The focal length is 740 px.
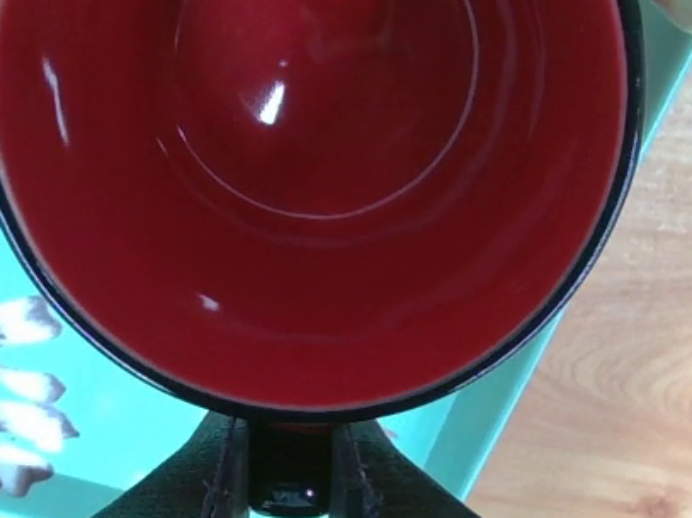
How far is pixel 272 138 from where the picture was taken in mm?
122

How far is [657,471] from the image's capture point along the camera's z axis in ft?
0.804

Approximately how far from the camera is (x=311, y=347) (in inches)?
4.41

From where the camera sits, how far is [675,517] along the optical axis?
0.835 feet

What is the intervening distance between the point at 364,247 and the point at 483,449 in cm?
12.1

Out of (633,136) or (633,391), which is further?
(633,391)

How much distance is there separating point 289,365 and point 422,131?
1.70 inches

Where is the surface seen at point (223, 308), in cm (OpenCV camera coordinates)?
(-1.9, 0.8, 11.3)

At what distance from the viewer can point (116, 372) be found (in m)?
0.230

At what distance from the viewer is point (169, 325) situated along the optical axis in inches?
4.17

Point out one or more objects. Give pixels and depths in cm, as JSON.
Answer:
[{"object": "red mug", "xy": [303, 150], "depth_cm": 12.3}]

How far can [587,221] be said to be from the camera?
0.328ft

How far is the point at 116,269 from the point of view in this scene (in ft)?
0.341

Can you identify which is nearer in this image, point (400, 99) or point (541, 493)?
point (400, 99)

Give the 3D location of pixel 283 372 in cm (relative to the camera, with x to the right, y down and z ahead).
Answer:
(-1.0, 1.7, 10.9)

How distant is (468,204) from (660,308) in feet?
0.408

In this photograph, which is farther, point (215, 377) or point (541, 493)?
point (541, 493)

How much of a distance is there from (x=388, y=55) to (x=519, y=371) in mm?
117
